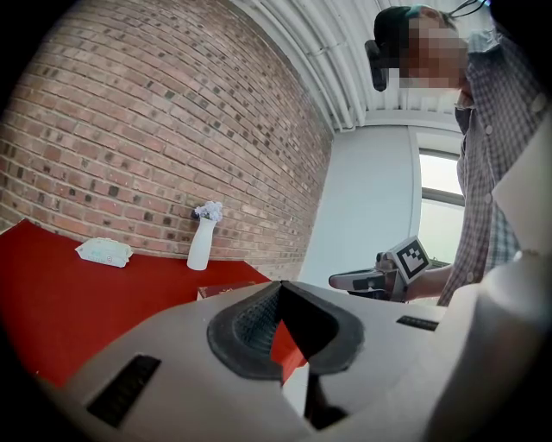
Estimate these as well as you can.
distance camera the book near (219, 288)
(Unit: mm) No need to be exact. 351
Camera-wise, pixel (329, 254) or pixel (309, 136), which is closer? pixel (309, 136)
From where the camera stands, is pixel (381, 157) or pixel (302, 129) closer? pixel (302, 129)
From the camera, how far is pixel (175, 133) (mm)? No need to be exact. 422
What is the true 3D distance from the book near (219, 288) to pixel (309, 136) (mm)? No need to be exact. 1428
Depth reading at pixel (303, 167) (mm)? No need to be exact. 1189
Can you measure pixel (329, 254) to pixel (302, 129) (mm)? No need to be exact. 1352
